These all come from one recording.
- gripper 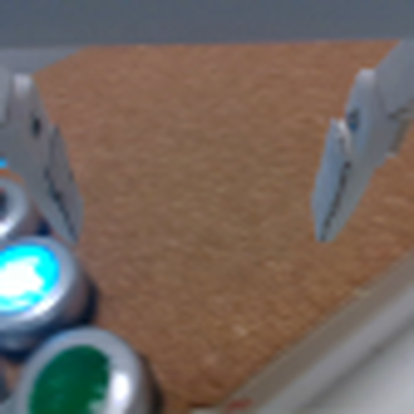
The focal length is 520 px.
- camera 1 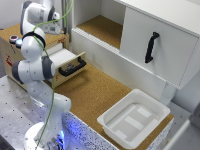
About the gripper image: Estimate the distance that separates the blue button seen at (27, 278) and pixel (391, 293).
about 199 mm
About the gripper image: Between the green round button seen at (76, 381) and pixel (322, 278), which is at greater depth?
pixel (322, 278)
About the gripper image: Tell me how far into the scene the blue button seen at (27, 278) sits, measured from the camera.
about 290 mm
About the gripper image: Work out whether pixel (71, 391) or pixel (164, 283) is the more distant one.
pixel (164, 283)
